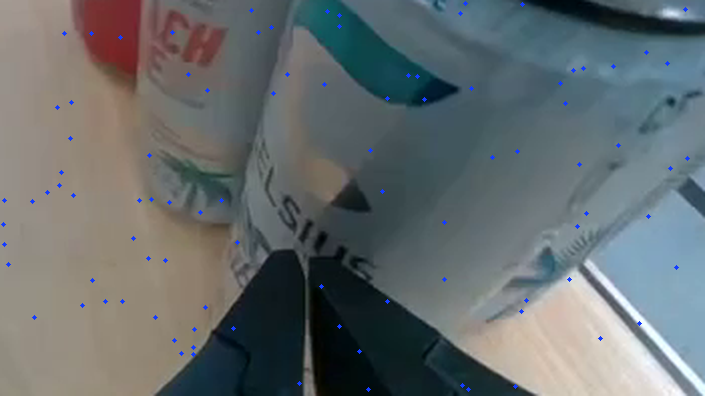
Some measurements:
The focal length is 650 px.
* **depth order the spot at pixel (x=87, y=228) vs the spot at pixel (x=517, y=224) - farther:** The spot at pixel (x=87, y=228)
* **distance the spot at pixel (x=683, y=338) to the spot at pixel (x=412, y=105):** 1464mm
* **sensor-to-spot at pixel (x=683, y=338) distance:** 1387mm
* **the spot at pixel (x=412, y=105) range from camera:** 97mm
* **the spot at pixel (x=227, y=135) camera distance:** 175mm
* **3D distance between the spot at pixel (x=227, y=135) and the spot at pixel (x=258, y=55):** 33mm
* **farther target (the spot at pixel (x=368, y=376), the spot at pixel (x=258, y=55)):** The spot at pixel (x=258, y=55)
